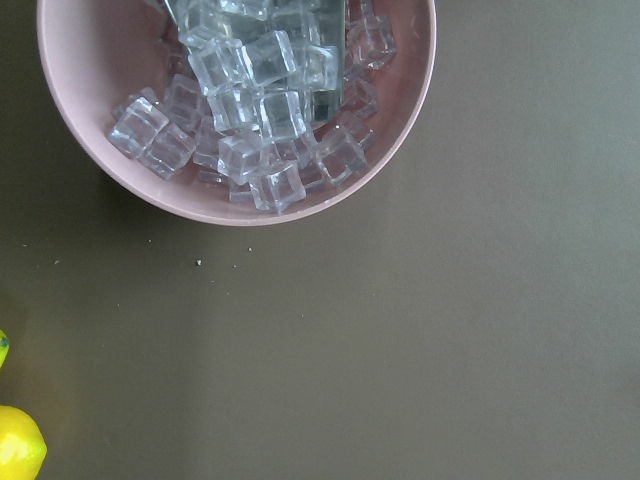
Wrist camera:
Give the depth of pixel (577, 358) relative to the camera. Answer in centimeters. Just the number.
35.7
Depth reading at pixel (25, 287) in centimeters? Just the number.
32.4
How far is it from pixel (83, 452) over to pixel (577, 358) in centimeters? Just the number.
37.5
